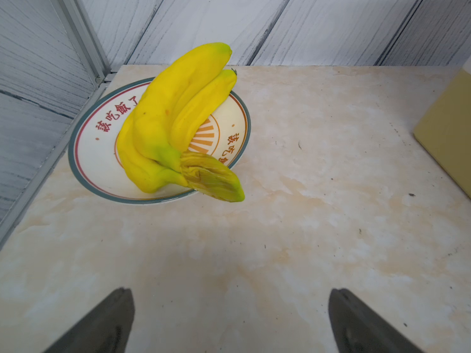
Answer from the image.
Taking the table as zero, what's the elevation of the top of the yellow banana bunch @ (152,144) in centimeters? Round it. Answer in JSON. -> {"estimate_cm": 8}
